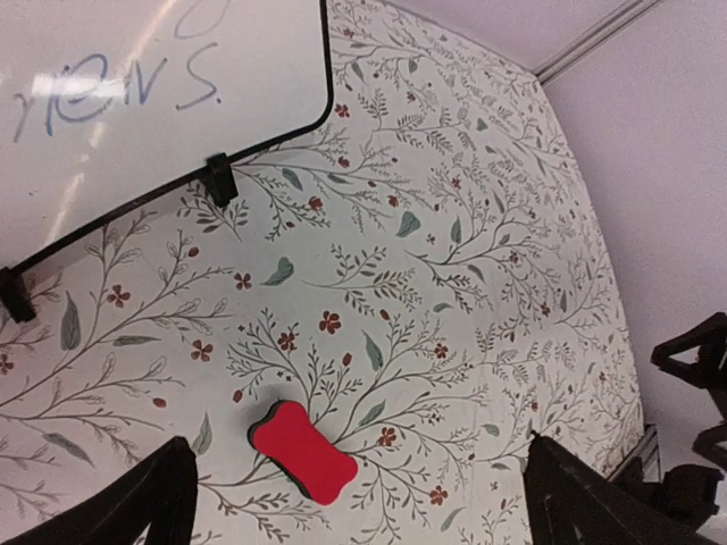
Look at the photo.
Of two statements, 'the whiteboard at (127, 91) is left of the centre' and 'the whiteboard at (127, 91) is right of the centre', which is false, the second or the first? The second
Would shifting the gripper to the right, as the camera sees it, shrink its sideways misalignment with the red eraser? No
